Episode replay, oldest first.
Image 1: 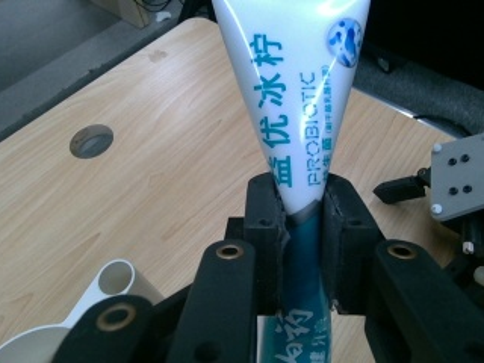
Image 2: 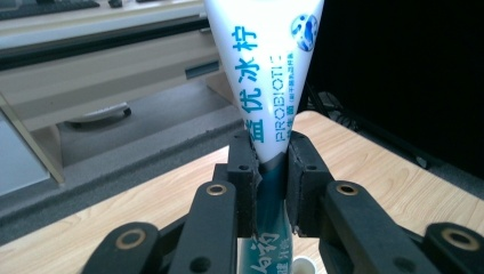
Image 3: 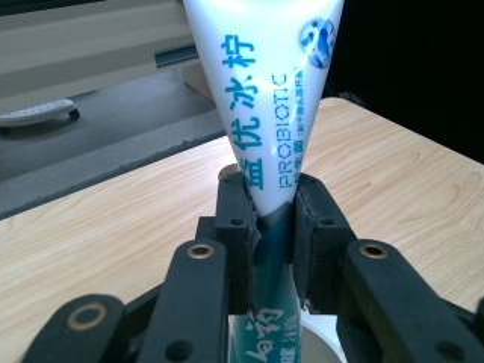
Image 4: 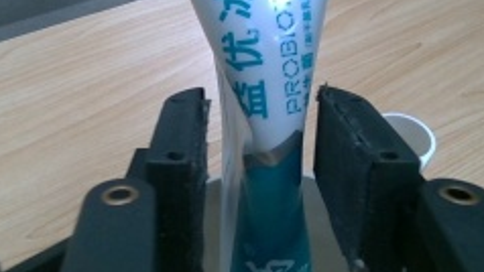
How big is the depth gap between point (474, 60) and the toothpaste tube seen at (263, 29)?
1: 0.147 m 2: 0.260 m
2: 0.260 m

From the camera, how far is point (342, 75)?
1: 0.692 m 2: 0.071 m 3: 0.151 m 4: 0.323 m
4: 0.323 m

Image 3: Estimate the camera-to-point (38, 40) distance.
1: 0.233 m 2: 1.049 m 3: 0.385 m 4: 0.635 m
2: 1.049 m

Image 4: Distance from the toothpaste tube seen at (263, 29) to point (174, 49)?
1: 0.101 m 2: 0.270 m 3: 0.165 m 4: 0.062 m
2: 0.270 m

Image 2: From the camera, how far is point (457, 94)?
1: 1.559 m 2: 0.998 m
2: 0.998 m

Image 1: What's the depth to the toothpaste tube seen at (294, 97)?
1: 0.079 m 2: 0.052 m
1: 0.079 m

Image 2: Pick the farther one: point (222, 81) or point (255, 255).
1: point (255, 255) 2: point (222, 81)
2: point (222, 81)

